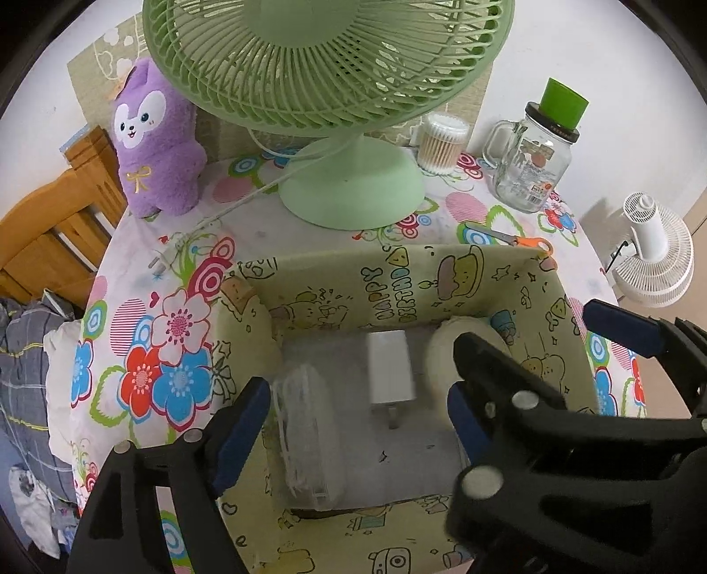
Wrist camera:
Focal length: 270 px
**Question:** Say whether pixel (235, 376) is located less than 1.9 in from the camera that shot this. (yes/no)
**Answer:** No

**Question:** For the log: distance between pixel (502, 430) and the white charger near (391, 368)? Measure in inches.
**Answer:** 4.3 in

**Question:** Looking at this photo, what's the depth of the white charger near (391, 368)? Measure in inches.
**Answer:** 6.5 in

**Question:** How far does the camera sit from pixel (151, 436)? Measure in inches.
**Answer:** 6.5 in

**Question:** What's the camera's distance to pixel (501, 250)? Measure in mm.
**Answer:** 141 mm

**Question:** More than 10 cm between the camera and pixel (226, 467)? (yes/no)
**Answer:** No

